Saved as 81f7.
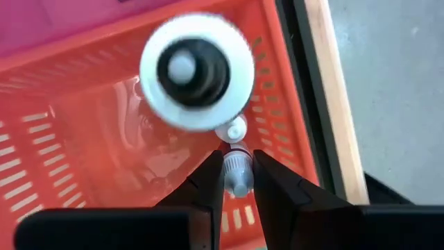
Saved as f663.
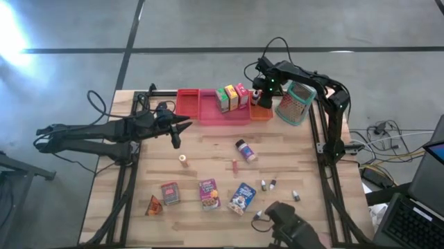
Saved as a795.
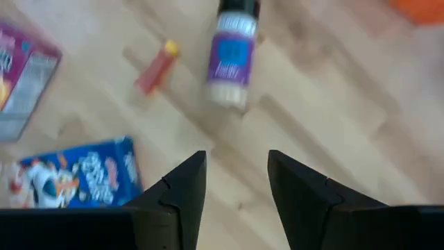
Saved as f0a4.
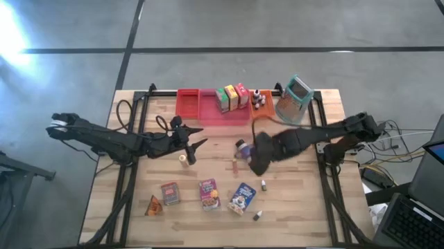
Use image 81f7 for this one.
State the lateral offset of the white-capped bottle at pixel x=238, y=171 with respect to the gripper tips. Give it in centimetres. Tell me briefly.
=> Roughly 0.3 centimeters to the left for the white-capped bottle at pixel x=238, y=171.
